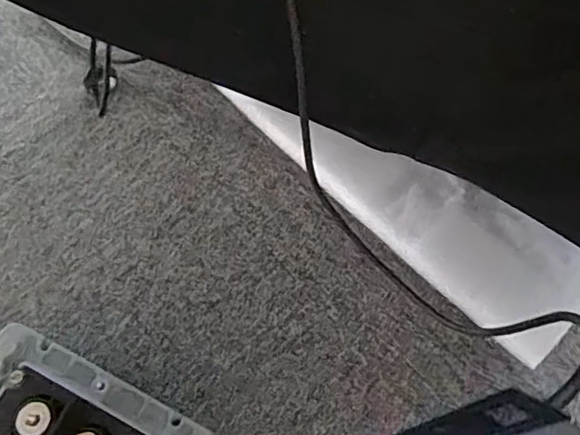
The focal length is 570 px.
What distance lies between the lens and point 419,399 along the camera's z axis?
39.2 centimetres

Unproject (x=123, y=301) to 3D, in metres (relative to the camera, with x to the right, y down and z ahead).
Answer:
(-0.120, 0.060, 0.420)

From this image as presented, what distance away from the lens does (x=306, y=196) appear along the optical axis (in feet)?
1.485

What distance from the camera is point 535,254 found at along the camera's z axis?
410 millimetres

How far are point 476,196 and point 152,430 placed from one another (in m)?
0.279

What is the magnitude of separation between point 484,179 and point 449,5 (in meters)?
0.112

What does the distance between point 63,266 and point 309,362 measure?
0.195m

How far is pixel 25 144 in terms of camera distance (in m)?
0.476

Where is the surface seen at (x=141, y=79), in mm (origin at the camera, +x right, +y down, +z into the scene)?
(-129, -121, 501)

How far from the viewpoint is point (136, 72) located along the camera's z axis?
19.79 inches

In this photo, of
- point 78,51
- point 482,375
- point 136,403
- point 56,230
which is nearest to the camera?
point 136,403

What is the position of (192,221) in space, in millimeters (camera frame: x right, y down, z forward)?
(-75, 3, 447)

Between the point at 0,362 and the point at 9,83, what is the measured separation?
265 mm

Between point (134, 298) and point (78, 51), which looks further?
point (78, 51)

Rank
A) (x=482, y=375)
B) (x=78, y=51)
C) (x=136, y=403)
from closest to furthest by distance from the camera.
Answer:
(x=136, y=403)
(x=482, y=375)
(x=78, y=51)

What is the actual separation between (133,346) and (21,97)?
24.6 cm

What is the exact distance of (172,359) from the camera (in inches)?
15.80

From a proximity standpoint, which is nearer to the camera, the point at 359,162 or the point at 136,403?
the point at 136,403

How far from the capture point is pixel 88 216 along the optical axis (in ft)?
1.472

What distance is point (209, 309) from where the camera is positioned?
16.39 inches

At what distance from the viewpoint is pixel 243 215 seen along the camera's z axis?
1.474ft

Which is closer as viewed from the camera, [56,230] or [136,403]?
[136,403]

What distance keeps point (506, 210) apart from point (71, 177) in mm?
341
